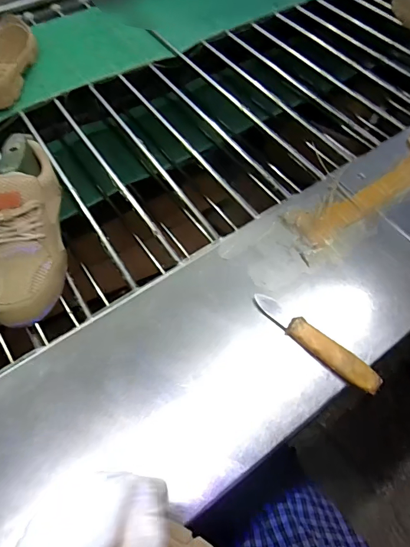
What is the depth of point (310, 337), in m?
0.455
